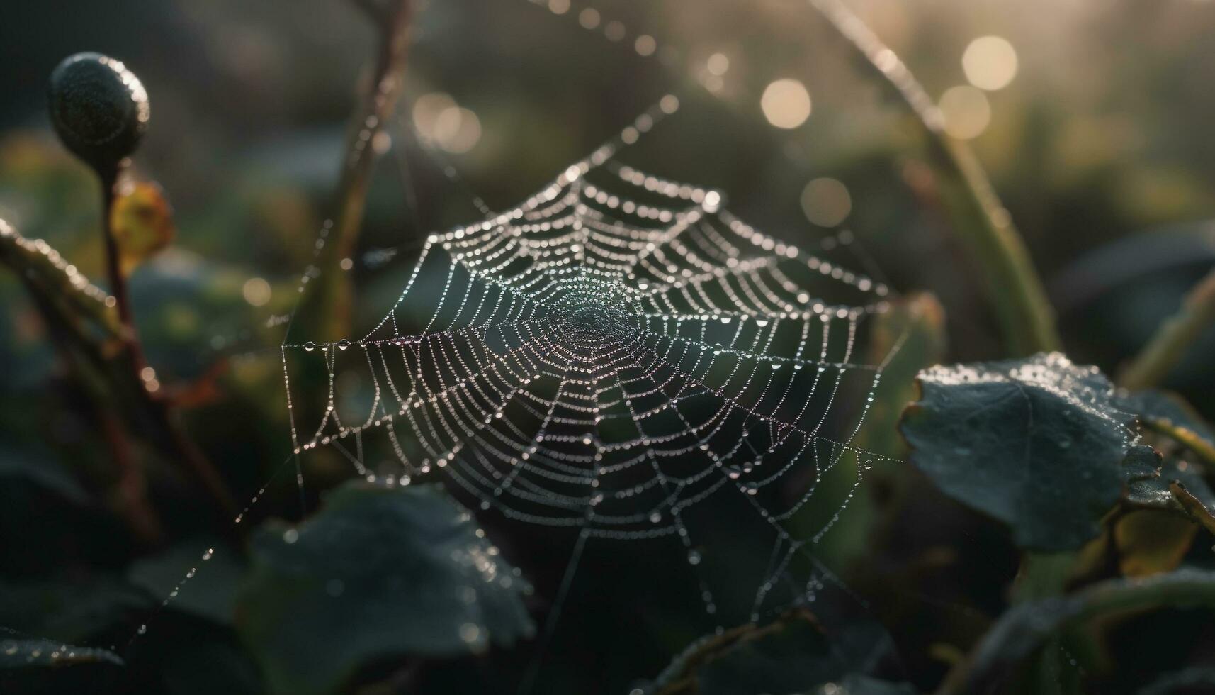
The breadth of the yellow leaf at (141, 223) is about 1.2 cm.
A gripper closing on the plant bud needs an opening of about 1.8 cm.
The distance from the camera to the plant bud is 19.4 cm.
